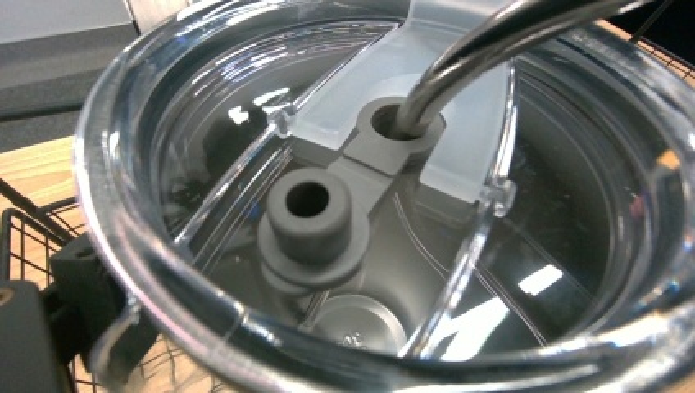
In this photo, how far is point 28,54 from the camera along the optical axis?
4.133 feet

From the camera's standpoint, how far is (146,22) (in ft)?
4.816

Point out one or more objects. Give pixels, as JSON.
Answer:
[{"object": "clear lid", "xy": [205, 99]}, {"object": "grey grommet", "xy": [394, 123]}]

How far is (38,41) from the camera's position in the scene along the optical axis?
1.303 m

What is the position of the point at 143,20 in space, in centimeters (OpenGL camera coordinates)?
(-85.3, 73.8, -147.4)

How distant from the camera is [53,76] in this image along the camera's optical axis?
122.7 cm

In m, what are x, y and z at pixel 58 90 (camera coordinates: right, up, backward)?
(-0.979, 0.359, -1.193)

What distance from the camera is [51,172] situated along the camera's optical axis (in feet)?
0.795

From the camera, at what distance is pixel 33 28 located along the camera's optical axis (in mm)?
1221

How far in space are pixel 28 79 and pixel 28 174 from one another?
1.356 m

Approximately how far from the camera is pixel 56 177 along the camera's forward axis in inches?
9.46

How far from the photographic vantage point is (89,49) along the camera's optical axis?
1.313 meters
